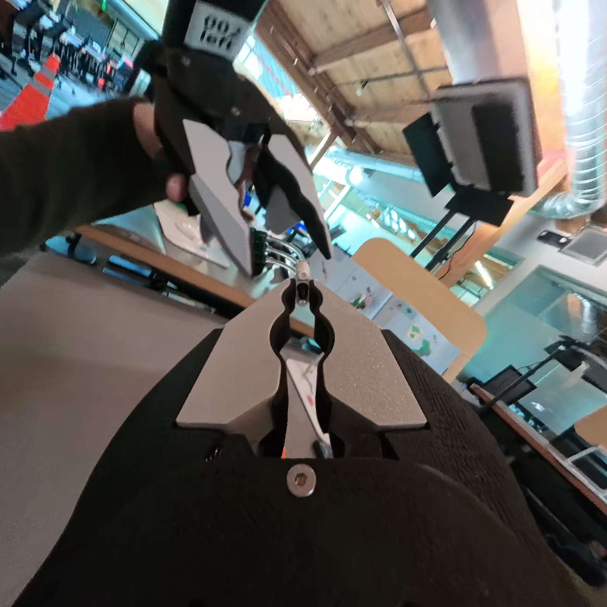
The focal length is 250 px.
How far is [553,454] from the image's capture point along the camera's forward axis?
3.832ft

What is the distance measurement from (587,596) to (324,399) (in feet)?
13.699

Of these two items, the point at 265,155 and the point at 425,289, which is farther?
the point at 425,289

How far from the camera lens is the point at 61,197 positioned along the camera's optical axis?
0.210 metres

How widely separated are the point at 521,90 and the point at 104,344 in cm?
76.4

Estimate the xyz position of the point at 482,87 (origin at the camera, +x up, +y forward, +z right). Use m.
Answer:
(0.402, 0.473, 0.332)

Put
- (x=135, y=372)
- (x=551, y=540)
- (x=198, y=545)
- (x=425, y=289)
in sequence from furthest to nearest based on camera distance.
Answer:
1. (x=551, y=540)
2. (x=425, y=289)
3. (x=135, y=372)
4. (x=198, y=545)

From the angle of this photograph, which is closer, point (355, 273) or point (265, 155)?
point (265, 155)

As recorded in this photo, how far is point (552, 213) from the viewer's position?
266.3cm

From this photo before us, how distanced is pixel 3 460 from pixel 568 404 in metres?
4.115

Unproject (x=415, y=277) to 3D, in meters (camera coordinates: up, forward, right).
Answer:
(0.056, 0.556, 0.244)

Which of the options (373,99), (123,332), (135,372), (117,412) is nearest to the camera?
(117,412)

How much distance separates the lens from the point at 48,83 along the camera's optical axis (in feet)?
6.572

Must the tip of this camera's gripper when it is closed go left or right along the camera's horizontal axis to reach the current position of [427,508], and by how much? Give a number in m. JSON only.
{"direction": "right", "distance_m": 0.023}

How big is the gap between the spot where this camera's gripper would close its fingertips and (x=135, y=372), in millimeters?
312

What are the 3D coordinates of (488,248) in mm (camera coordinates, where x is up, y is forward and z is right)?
(580, 2663, 1935)

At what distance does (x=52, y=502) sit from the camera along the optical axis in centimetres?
20.5

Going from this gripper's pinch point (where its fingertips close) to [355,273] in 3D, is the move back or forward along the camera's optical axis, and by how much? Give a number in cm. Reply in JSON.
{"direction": "forward", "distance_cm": 40.2}

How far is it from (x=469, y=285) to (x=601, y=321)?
158.7 centimetres

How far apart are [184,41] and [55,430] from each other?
0.338 meters

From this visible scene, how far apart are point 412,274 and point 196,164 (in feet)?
1.672

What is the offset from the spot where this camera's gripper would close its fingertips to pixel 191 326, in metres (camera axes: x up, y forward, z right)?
(-0.058, 0.345, -0.219)

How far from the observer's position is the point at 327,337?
3.87 inches

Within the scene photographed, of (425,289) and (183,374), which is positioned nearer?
(183,374)

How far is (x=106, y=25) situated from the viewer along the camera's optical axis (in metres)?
4.290

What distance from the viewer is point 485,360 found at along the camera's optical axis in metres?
3.459

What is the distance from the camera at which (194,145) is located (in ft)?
0.491
